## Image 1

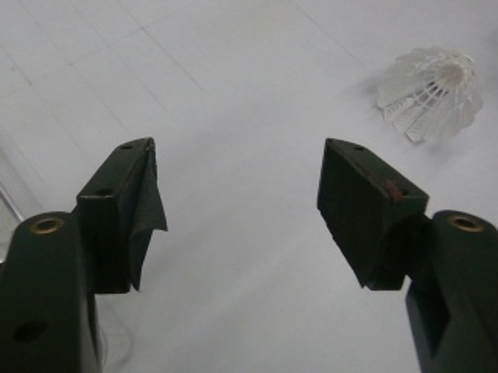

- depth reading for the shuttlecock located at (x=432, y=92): 27.1 centimeters
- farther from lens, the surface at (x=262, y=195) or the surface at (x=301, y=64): The surface at (x=301, y=64)
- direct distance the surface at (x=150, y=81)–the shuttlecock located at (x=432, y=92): 21.5 centimeters
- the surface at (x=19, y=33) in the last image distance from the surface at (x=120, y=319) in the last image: 21.2 centimeters
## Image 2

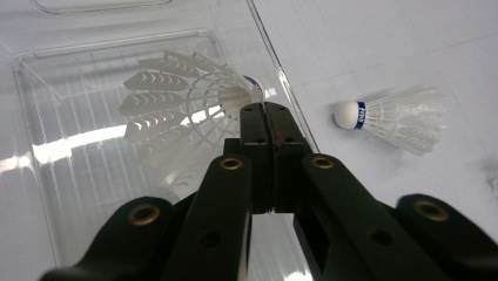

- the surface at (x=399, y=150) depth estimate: 24.9 centimeters
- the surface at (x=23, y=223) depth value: 15.6 centimeters
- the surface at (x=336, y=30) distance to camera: 27.5 centimeters
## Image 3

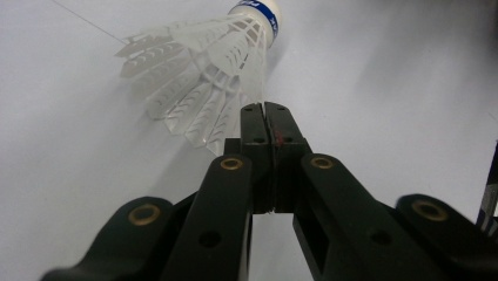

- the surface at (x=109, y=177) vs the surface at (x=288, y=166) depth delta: 2.9 centimeters
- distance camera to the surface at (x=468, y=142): 15.8 centimeters
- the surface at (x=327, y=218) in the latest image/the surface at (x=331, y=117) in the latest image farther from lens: The surface at (x=331, y=117) in the latest image
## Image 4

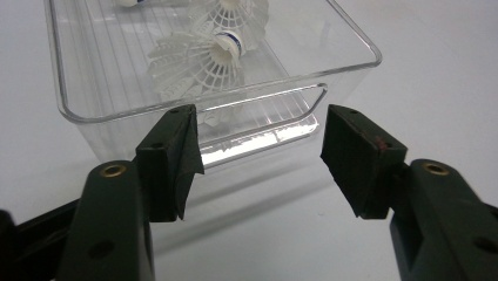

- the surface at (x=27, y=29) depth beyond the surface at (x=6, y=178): 5.3 centimeters
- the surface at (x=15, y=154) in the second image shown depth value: 16.5 centimeters
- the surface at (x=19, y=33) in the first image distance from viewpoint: 22.7 centimeters
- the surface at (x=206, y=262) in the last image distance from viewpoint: 14.2 centimeters
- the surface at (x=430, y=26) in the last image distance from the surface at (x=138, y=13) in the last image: 36.5 centimeters
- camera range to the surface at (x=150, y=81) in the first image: 23.2 centimeters
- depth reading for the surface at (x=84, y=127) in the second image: 18.1 centimeters
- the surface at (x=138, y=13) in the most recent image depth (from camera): 23.0 centimeters
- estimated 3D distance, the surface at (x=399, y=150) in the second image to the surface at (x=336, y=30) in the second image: 14.3 centimeters
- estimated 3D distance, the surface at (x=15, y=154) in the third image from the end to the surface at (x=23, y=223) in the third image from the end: 4.5 centimeters
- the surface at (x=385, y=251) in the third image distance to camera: 4.8 centimeters
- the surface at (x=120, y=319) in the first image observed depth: 17.2 centimeters
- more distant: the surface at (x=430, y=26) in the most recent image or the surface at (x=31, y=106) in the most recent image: The surface at (x=430, y=26) in the most recent image
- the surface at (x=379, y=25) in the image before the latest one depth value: 16.2 centimeters
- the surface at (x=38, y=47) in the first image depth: 22.6 centimeters
